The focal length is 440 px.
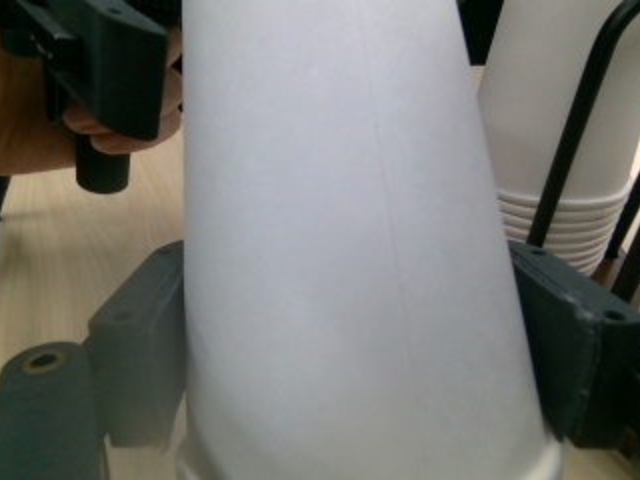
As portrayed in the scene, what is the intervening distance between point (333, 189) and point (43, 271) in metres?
0.234

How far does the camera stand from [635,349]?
62 millimetres

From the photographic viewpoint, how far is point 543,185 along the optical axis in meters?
0.176

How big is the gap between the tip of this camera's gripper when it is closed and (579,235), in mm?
126

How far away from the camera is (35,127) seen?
20.7 cm

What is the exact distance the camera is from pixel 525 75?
0.546 feet

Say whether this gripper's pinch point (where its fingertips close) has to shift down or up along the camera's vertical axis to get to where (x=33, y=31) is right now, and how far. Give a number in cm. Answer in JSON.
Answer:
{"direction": "up", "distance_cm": 5.4}

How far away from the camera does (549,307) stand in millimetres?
72

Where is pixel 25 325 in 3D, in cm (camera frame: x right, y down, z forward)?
(-14.0, 4.0, 20.2)

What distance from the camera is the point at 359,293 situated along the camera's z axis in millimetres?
61

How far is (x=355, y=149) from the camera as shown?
6.2 cm

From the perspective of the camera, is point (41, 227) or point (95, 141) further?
point (41, 227)

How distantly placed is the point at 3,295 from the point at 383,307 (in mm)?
236

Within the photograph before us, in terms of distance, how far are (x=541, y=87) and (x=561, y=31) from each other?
0.019 meters

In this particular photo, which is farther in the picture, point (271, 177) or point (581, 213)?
point (581, 213)

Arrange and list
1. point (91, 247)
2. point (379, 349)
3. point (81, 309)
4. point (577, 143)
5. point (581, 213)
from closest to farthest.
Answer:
point (379, 349) → point (577, 143) → point (581, 213) → point (81, 309) → point (91, 247)

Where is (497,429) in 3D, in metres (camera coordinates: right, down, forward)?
(0.026, 0.027, 0.063)

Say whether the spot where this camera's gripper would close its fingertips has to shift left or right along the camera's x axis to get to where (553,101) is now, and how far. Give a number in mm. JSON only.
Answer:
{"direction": "right", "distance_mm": 80}

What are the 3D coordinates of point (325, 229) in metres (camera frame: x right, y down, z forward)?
(0.001, -0.002, 0.061)

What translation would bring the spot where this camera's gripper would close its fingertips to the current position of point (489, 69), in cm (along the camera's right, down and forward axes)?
(6.6, -7.9, 7.3)

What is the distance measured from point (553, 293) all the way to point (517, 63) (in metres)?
0.129

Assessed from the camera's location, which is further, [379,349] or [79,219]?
[79,219]

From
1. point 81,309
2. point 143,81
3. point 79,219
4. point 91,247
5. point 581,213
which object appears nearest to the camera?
point 143,81

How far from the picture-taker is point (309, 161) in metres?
0.061

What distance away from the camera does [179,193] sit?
309 millimetres

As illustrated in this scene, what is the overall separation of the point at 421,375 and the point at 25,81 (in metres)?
0.218

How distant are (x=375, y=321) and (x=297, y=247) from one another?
0.049 ft
